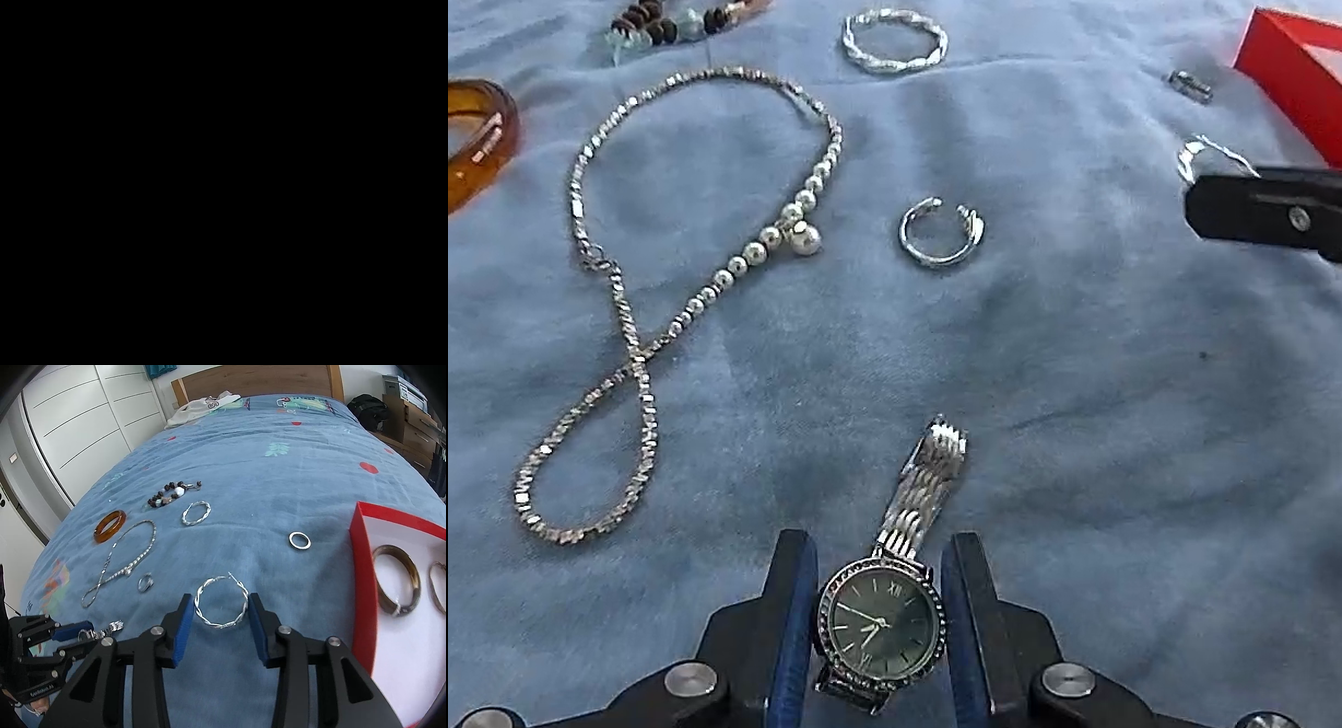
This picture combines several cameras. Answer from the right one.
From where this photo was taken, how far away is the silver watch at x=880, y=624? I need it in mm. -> The depth is 103 mm.
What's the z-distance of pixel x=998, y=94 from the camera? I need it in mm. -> It's roughly 218 mm from the lens.
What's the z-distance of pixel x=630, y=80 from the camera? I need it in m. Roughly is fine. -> The depth is 0.20 m.
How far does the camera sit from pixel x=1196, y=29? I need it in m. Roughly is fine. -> Estimated at 0.30 m.
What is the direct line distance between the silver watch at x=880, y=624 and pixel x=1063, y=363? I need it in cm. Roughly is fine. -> They're about 8 cm apart.
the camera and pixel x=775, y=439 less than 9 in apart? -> Yes
